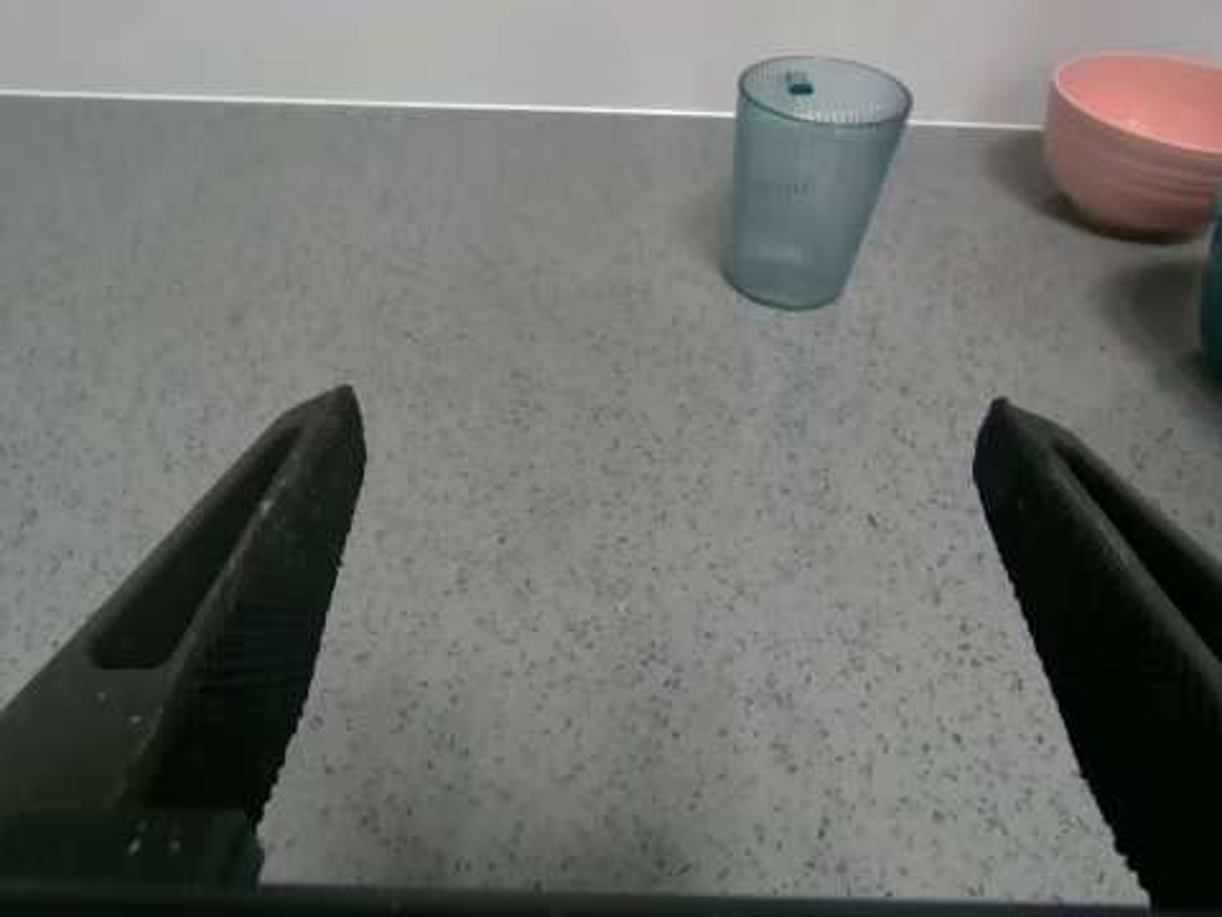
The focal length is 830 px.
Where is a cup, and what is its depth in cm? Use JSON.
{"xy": [821, 182], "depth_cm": 39.2}
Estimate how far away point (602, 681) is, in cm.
29.4
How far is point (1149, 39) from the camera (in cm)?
58.6
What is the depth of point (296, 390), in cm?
39.8
